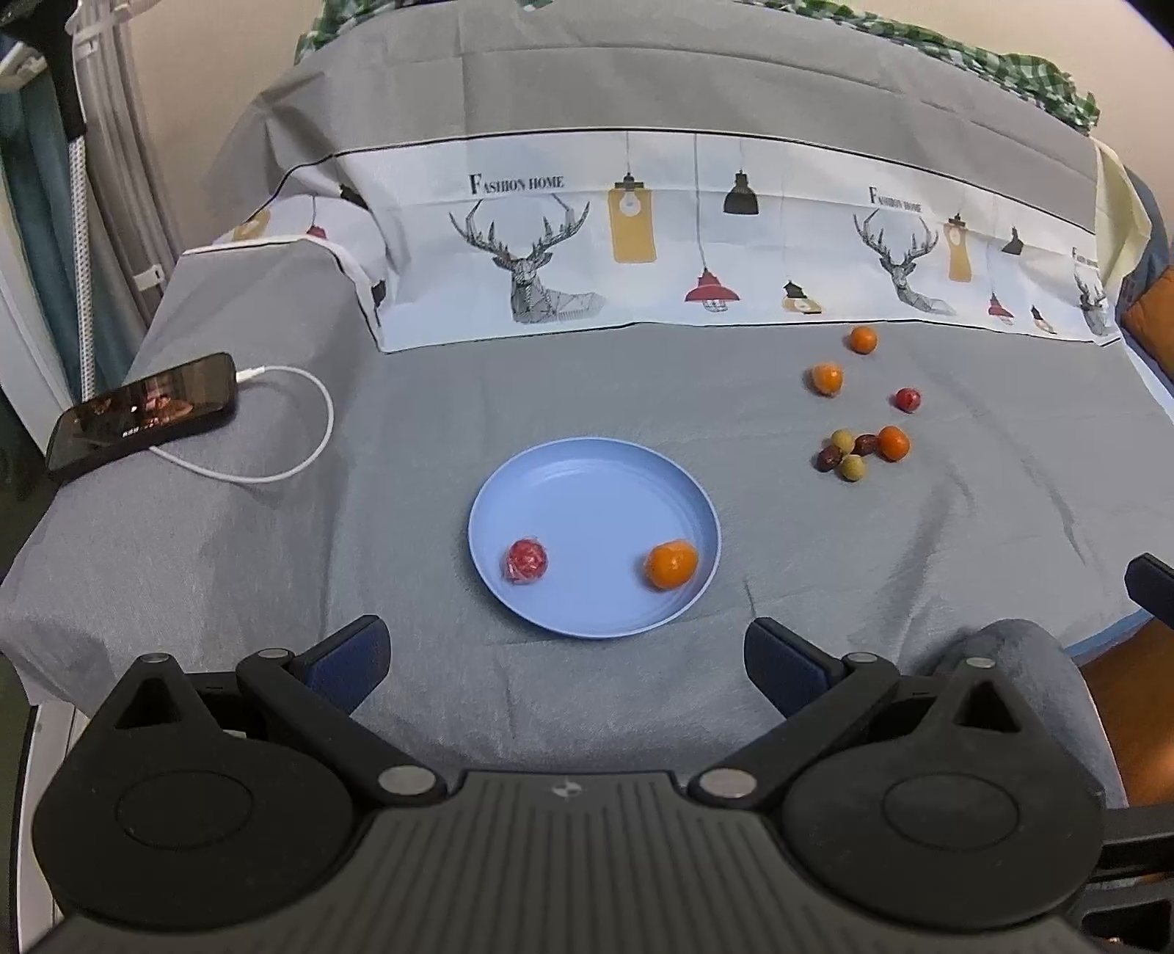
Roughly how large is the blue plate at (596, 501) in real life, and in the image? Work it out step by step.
Physical size ≈ 19.8 cm
Edges: (469, 538), (720, 538)
Size in pixels = 720 - 469 = 251 px
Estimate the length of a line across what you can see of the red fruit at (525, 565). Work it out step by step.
Physical size ≈ 3.4 cm
Edges: (525, 538), (525, 583)
Size in pixels = 583 - 538 = 45 px
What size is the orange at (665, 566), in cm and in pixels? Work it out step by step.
Physical size ≈ 4.2 cm
Edges: (646, 573), (697, 556)
Size in pixels = √((697 - 646)² + (573 - 556)²) = 54 px
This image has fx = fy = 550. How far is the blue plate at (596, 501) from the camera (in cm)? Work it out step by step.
Depth = focal length × physical size / size in pixels = 550 × 19.8 / 251 = 43.4 cm
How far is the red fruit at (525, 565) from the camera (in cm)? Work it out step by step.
Depth = focal length × physical size / size in pixels = 550 × 3.4 / 45 = 41.6 cm
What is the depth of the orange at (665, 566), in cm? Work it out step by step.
Depth = focal length × physical size / size in pixels = 550 × 4.2 / 54 = 42.8 cm
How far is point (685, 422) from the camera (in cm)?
54.6
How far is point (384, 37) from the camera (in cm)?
51.5
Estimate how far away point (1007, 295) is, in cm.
75.7
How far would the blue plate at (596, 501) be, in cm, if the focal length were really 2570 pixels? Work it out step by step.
Depth = focal length × physical size / size in pixels = 2570 × 19.8 / 251 = 202.7 cm
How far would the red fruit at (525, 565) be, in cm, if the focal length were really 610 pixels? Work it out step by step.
Depth = focal length × physical size / size in pixels = 610 × 3.4 / 45 = 46.1 cm
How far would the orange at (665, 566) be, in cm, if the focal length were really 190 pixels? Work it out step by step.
Depth = focal length × physical size / size in pixels = 190 × 4.2 / 54 = 14.8 cm
